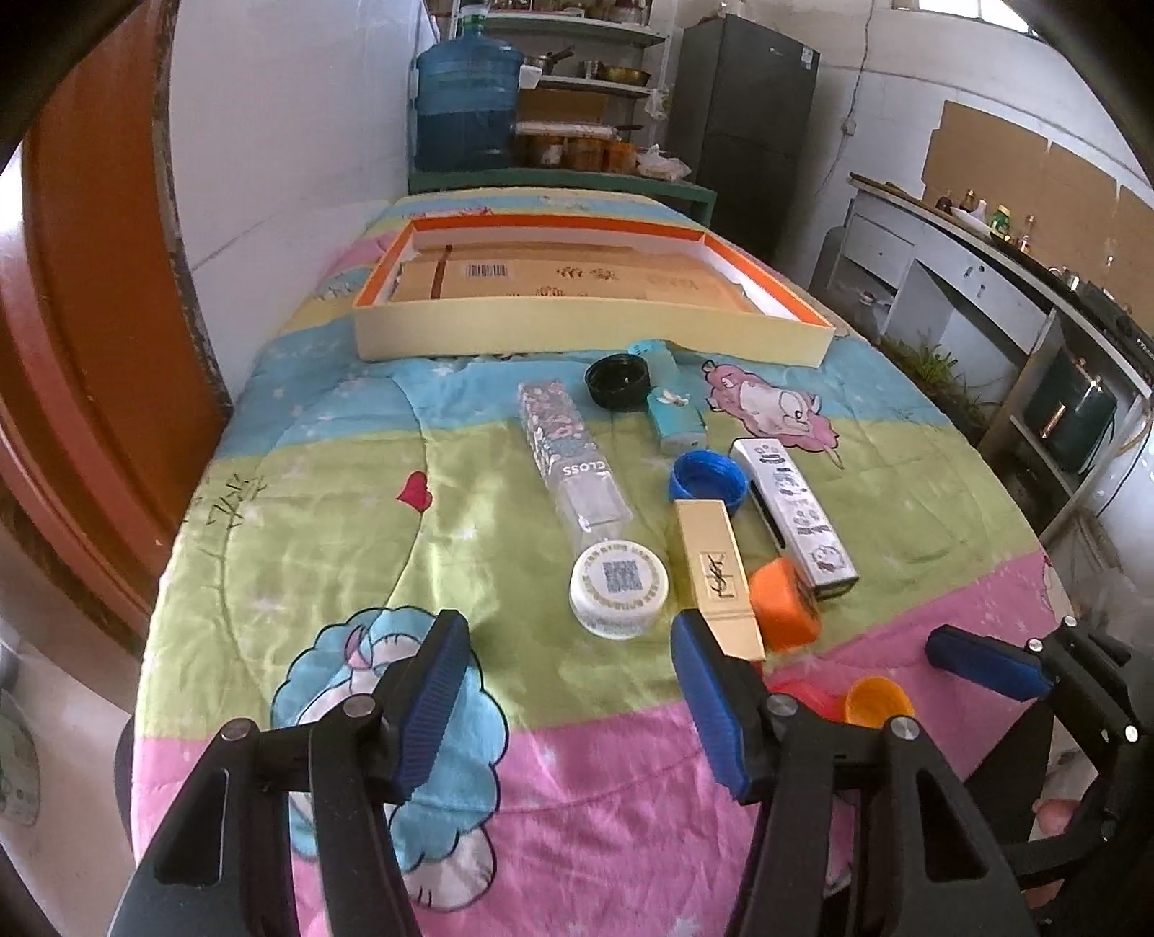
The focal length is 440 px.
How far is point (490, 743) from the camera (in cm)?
10.3
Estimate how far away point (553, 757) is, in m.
0.10
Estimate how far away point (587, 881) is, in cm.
8.0
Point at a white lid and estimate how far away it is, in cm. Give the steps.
Location: (619, 587)
Edge pixels: (594, 633), (639, 544)
Span in the image = √((639 − 594)² + (633 − 544)²) = 100 px
Actual span ≈ 3.1 cm
Depth = focal length × actual span ÷ span in the image = 440 × 3.1 ÷ 100 = 13.6 cm
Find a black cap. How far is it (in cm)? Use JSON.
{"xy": [619, 385], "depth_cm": 20.3}
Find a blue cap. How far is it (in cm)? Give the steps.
Location: (703, 476)
Edge pixels: (672, 471), (748, 490)
Span in the image = √((748 − 672)² + (490 − 471)²) = 78 px
Actual span ≈ 3.1 cm
Depth = focal length × actual span ÷ span in the image = 440 × 3.1 ÷ 78 = 17.5 cm
